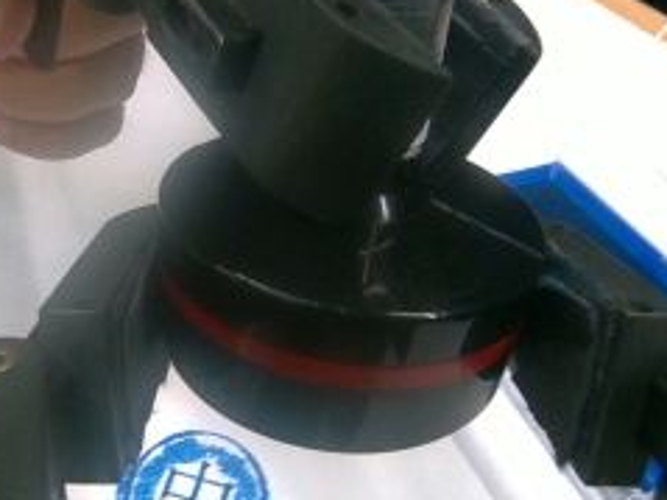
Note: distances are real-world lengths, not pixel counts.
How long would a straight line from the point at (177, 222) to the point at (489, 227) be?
43 mm.
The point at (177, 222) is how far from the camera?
79 mm.
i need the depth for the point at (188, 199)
83 mm.
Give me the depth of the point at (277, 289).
71 mm.
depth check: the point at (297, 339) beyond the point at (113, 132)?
No.
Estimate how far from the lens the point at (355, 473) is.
183 mm.
